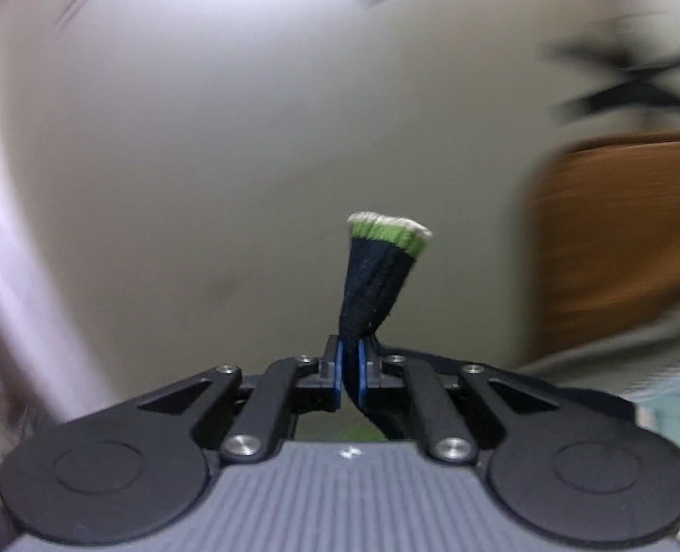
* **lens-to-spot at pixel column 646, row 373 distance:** 23.9 cm
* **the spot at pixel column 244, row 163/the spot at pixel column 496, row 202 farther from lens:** the spot at pixel column 244, row 163
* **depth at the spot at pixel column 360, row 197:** 35.7 cm
